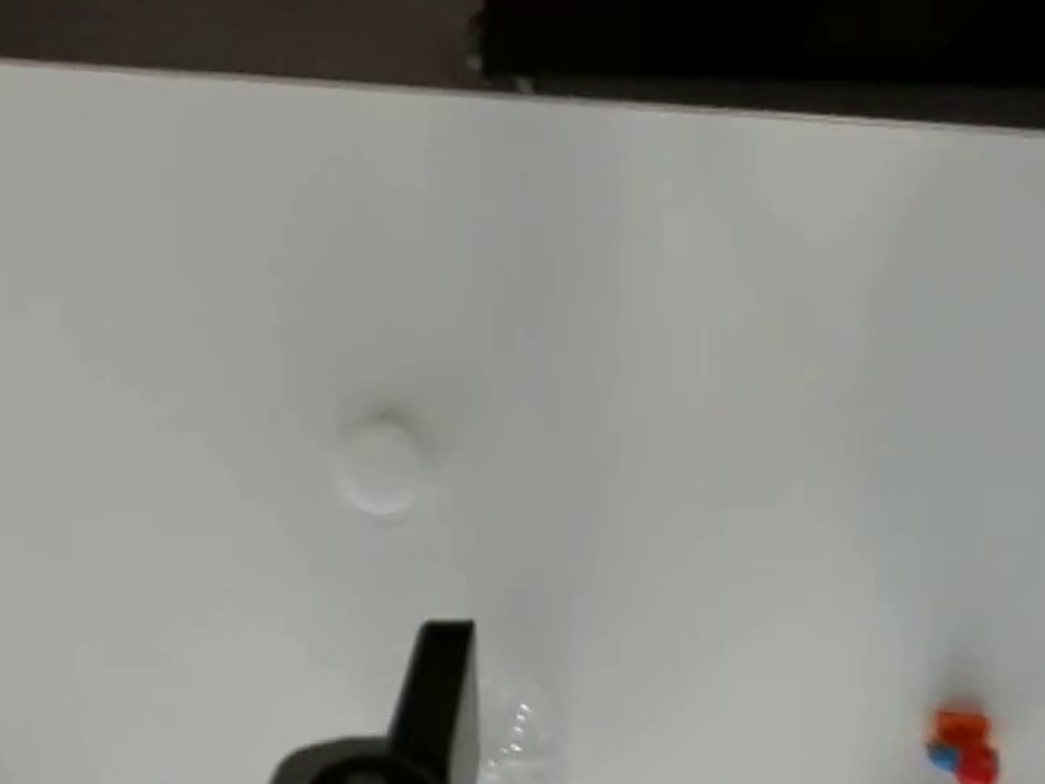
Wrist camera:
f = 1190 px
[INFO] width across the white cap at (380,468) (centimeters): 3.1
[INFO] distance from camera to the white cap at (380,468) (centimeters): 39.3
